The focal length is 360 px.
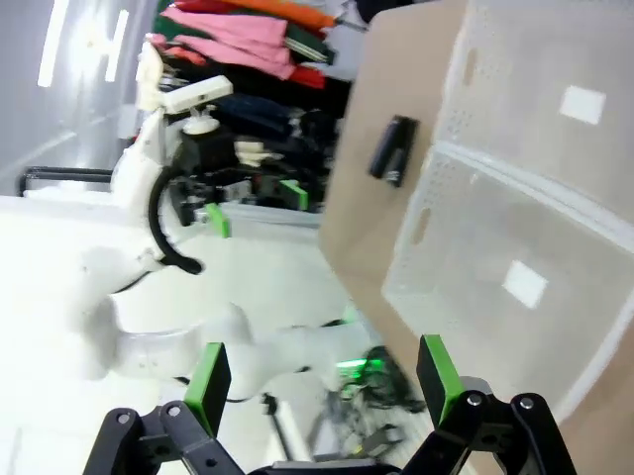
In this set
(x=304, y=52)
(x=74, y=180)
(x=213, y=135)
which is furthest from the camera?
(x=74, y=180)

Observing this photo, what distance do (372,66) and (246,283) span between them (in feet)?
4.737

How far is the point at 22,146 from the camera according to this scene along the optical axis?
197.8cm

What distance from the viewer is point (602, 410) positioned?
0.235m

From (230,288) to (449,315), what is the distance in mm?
1583

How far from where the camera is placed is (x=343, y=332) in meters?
0.910

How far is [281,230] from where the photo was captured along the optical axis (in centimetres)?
194.4

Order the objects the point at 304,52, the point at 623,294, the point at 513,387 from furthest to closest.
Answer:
the point at 304,52 > the point at 513,387 > the point at 623,294

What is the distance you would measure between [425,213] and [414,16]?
391 mm

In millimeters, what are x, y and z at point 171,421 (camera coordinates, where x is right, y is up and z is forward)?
(-42, -49, 86)

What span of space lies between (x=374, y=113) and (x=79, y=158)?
4.206 m

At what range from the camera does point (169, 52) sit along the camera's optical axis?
1.407 metres

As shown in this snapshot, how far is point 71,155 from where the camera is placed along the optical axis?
3206 millimetres

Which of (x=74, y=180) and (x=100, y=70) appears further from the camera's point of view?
(x=100, y=70)

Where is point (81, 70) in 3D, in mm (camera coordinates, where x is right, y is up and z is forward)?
(-2562, 1865, 2916)

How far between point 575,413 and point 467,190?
0.980 feet

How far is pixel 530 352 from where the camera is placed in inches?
12.95

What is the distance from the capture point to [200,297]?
72.75 inches

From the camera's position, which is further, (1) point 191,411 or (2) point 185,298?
(2) point 185,298

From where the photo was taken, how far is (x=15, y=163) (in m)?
1.901

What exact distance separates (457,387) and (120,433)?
0.099 meters

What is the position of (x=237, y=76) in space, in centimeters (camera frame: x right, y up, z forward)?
(-38.0, 76.3, 147.8)
